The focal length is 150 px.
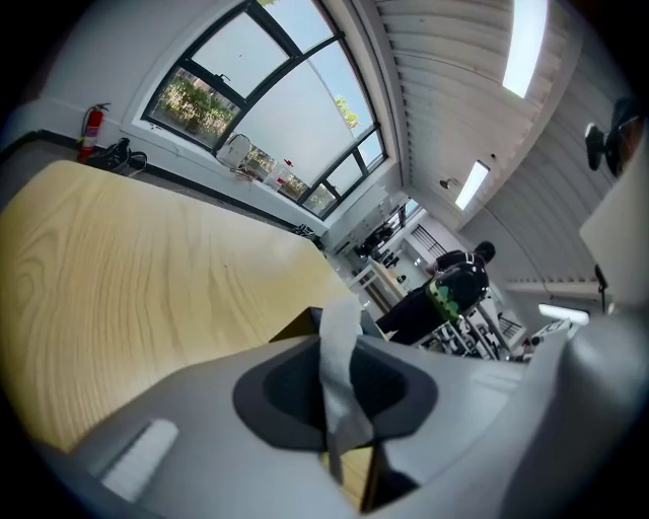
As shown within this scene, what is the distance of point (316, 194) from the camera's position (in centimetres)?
271.3

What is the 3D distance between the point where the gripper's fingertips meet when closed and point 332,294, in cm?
21.9

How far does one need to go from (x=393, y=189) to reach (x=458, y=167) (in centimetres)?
177.5

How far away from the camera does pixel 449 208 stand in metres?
2.892

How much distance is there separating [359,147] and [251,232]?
9.804 feet

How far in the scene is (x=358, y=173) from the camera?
2871mm

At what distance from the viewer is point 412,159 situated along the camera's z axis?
106.88 inches

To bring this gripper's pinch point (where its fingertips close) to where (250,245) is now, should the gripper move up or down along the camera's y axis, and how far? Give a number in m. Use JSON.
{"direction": "up", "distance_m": 0.074}

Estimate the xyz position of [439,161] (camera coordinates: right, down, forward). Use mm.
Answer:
(1966, -1709, 2080)

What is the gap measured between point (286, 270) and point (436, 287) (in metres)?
0.952

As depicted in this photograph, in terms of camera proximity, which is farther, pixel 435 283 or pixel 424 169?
pixel 424 169

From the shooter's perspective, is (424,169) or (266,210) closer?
(266,210)

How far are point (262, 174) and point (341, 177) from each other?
1.490 meters

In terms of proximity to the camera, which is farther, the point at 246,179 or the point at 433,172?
the point at 433,172

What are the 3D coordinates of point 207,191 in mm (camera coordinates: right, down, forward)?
(-1335, -747, 1360)

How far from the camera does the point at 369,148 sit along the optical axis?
2546 mm

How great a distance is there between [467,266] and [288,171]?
2165 millimetres

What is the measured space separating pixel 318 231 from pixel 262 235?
2.928m

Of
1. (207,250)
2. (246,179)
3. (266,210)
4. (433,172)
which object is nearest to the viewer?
(207,250)

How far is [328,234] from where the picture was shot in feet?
10.557

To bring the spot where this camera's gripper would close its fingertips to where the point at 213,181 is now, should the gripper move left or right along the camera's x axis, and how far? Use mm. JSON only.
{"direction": "left", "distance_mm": 1254}

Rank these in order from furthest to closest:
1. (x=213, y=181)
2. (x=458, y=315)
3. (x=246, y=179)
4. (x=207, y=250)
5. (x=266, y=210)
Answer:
1. (x=266, y=210)
2. (x=246, y=179)
3. (x=213, y=181)
4. (x=458, y=315)
5. (x=207, y=250)

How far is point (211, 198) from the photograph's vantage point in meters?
1.424

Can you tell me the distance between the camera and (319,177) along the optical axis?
2465mm

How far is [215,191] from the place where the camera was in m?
1.425

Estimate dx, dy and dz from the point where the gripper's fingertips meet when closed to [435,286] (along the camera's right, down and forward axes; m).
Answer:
(0.668, 0.123, 0.732)

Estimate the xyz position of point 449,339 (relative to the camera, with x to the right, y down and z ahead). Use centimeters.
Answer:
(252.0, 167.7, 246.1)
